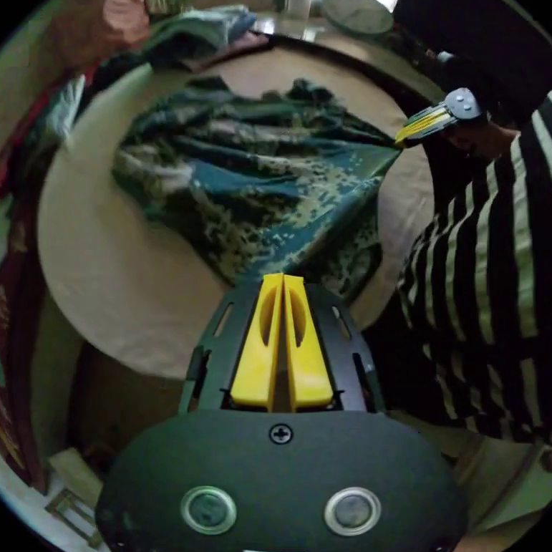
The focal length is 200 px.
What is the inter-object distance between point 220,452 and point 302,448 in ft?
0.073

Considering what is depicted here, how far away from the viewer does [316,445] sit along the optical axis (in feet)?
0.136

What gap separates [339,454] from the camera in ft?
0.127

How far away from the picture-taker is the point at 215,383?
64mm

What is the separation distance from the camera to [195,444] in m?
0.042

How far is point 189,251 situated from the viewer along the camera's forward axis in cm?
27.0

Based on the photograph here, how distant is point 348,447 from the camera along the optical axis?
4.0 centimetres

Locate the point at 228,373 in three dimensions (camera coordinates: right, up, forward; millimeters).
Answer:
(-18, -36, 68)

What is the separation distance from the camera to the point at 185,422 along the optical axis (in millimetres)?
47

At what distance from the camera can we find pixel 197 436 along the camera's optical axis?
4.3cm

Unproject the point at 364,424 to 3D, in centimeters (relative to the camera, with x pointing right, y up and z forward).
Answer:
(2.5, -4.3, 4.5)

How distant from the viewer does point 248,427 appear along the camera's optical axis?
47mm

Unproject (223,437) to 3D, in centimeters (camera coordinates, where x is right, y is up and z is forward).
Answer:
(-1.5, -4.5, 4.4)
